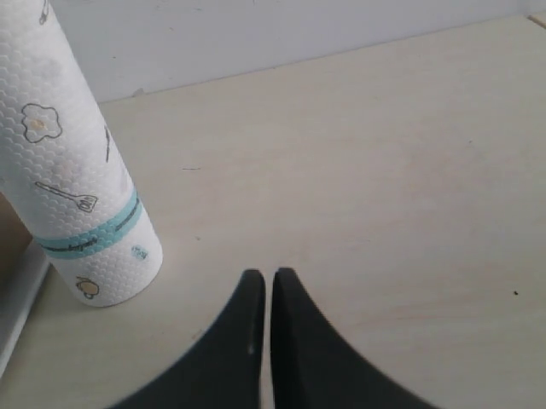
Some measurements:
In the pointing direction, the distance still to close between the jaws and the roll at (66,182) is 15.8 centimetres.
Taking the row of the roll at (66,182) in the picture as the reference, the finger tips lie below it.
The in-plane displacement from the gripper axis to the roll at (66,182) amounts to 13.0 centimetres to the left and 2.1 centimetres down.
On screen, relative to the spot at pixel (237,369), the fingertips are higher.
